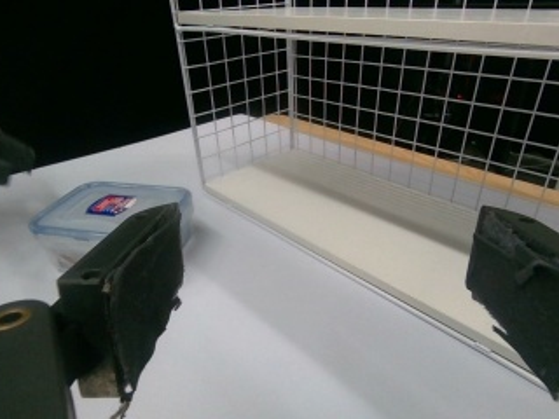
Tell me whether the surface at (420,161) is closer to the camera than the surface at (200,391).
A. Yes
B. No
B. No
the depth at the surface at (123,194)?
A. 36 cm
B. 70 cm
A. 36 cm
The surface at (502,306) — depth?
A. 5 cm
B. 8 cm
B. 8 cm
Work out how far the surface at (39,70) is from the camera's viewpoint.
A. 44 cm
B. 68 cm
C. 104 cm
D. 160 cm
B. 68 cm
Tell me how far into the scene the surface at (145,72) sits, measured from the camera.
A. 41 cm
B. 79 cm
B. 79 cm
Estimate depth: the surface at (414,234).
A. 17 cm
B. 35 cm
B. 35 cm
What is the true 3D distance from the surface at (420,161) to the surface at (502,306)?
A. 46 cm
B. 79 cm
A. 46 cm
